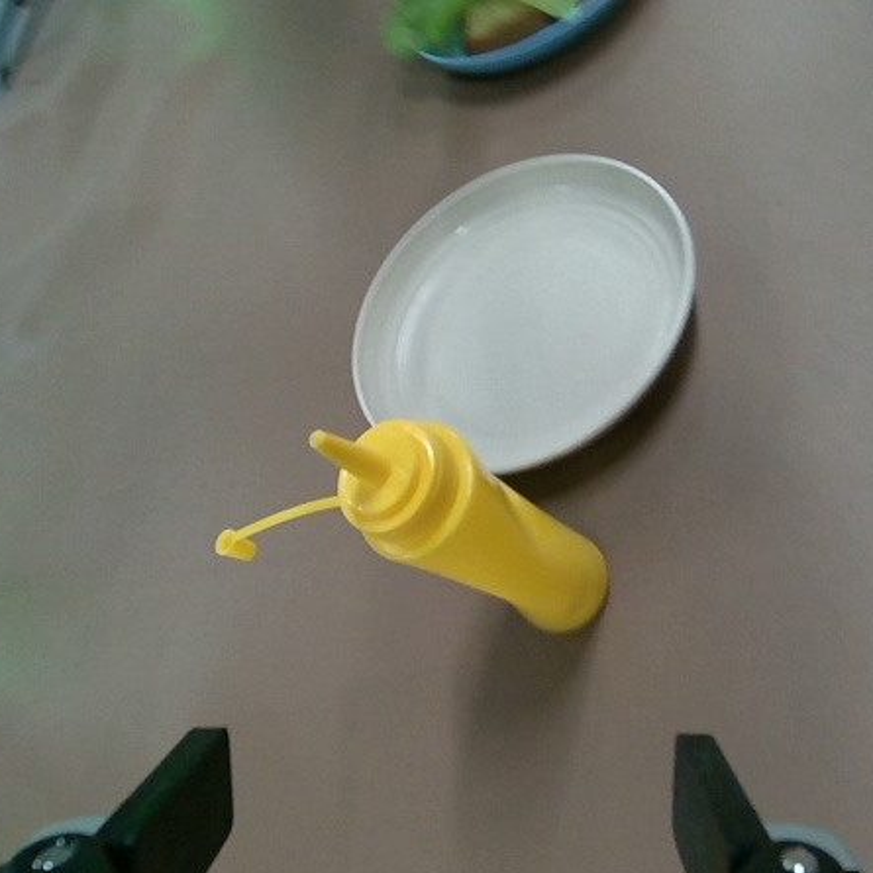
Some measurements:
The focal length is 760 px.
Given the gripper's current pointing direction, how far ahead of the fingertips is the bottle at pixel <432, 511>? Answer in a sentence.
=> The approach-axis offset between the TCP and the bottle at pixel <432, 511> is 0.060 m.
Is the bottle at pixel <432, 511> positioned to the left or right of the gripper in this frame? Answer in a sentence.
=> For alignment with the bottle at pixel <432, 511>, the direction of travel is left.
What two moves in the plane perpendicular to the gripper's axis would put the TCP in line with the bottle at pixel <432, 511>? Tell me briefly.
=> Move 0.011 m left and 0.043 m up.
